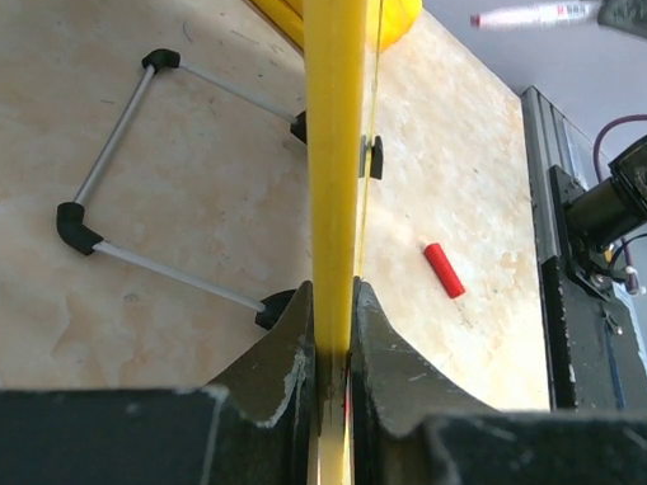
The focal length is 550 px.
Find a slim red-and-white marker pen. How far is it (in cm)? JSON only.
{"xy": [551, 14], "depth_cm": 25.6}
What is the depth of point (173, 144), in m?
0.308
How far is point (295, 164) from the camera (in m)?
0.368
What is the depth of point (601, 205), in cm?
57.4
